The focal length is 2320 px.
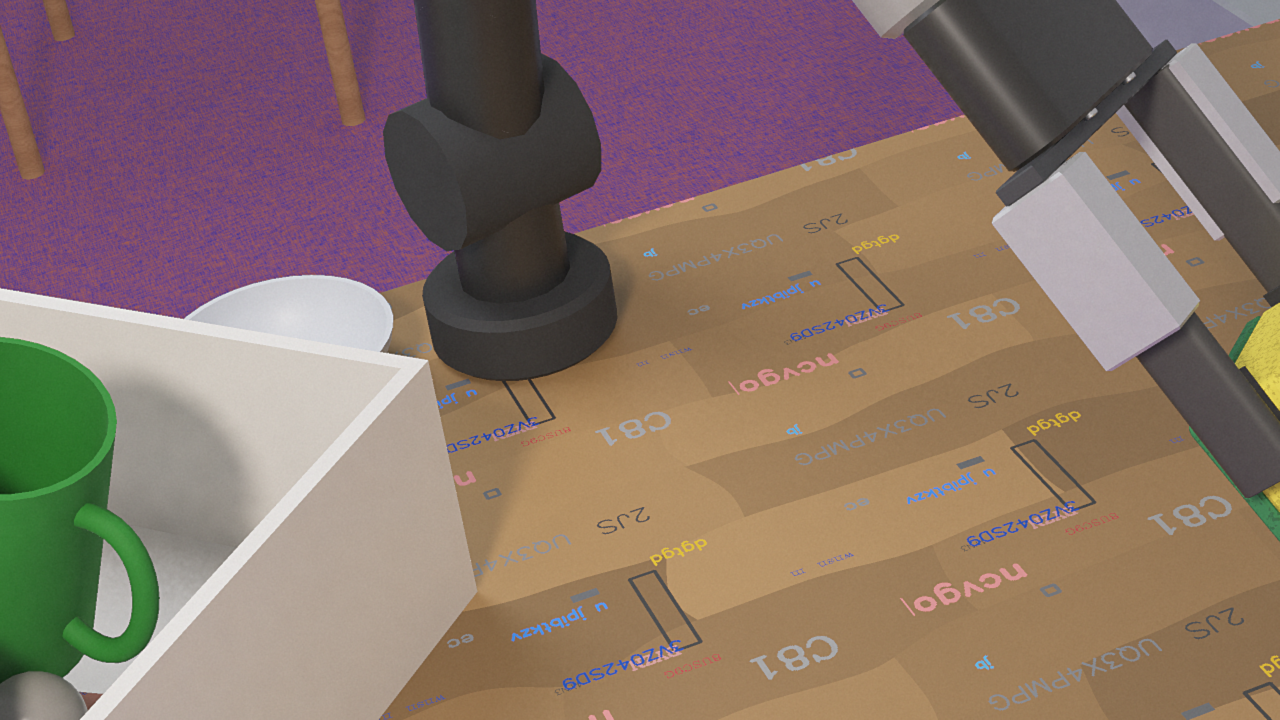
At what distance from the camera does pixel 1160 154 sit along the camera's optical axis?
29.46 inches

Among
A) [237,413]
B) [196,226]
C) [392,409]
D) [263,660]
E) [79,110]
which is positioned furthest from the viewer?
[79,110]

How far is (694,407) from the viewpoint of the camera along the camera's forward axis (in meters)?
1.089

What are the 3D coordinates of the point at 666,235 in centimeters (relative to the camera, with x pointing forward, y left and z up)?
(122.4, -1.4, 6.6)

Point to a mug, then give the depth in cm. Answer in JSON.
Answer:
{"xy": [60, 517], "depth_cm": 83.5}

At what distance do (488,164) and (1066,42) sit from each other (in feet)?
1.376

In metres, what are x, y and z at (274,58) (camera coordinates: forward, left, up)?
(2.899, 0.456, 0.376)

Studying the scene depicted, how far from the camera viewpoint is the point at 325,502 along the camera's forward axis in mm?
876

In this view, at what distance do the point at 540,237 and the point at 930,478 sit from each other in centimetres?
22.5

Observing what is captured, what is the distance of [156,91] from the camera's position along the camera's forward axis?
9.394 feet

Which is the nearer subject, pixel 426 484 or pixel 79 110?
pixel 426 484

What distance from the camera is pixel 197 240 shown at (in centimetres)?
253.6

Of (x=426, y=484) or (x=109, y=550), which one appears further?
(x=109, y=550)

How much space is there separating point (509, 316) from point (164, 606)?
218mm

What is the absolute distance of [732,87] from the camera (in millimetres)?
2677

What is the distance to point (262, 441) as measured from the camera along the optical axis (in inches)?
38.96

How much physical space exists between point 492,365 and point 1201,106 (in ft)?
1.527

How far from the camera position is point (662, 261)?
3.945 feet
